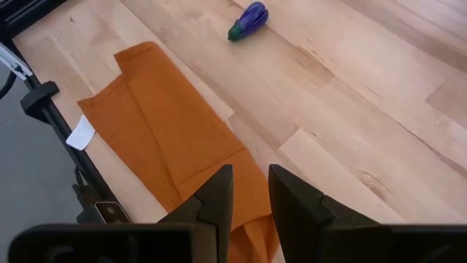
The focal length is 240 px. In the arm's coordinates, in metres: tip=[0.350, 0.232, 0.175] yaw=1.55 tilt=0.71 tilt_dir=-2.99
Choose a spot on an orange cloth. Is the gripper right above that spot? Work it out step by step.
Orange cloth: at (149, 114)
Going straight down, the gripper lands at: (263, 198)
Offset right in the picture ≈ -0.161 m
Offset up in the picture ≈ 0.120 m
Picture right, in the arm's axes = (cos(yaw), sin(yaw)) = (cos(1.55), sin(1.55)) = (0.021, 1.000)
Picture up, in the arm's axes = (-sin(yaw), cos(yaw)) = (-1.000, 0.021)
Move = offset right * picture right + offset up * picture up = -0.161 * (0.021, 1.000) + 0.120 * (-1.000, 0.021) = (-0.123, -0.158) m
Goal = tip + move = (0.350, 0.232) + (-0.123, -0.158) = (0.227, 0.074) m
Distance to move = sqrt((-0.123)^2 + (-0.158)^2) = 0.200 m
Lined up (within 0.02 m)? 0.200 >= 0.02, so no
